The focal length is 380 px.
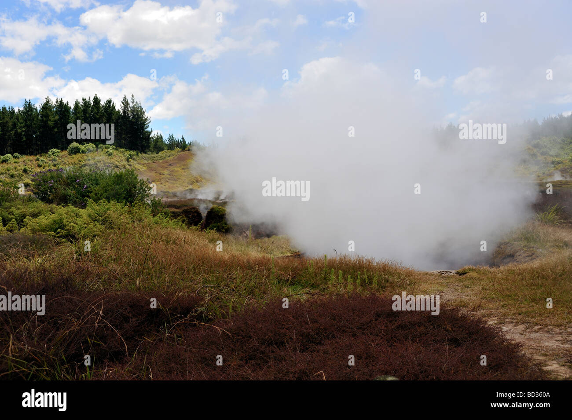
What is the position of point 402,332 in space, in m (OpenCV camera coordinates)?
(1.18, 1.24, 3.79)

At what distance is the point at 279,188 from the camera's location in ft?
46.2

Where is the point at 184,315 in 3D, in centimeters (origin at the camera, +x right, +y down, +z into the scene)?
(-125, 130, 462)

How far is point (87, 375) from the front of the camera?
130 inches

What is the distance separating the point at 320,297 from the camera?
18.1 feet

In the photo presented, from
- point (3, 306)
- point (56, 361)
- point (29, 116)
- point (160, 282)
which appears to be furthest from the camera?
point (29, 116)

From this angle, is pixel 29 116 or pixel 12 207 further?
pixel 29 116

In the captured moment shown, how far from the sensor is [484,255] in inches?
403

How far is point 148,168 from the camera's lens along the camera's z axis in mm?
29922

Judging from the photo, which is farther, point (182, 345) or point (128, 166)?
point (128, 166)

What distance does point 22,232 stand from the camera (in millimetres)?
8070

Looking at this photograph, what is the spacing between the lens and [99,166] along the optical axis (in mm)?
25766

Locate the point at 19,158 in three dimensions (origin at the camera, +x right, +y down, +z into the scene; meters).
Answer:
(-26.08, -5.08, 36.72)

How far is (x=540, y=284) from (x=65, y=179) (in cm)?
1421

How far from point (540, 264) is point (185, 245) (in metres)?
7.20

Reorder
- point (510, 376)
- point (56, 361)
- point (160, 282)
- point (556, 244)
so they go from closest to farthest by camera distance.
1. point (510, 376)
2. point (56, 361)
3. point (160, 282)
4. point (556, 244)

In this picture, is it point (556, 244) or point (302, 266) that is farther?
point (556, 244)

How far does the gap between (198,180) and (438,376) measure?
72.9 ft

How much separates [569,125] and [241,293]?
85.3 feet

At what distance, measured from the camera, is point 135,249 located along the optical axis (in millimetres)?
6945

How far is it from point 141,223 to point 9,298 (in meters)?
4.78

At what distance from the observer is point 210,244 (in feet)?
30.2

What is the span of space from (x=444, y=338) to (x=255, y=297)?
9.23ft
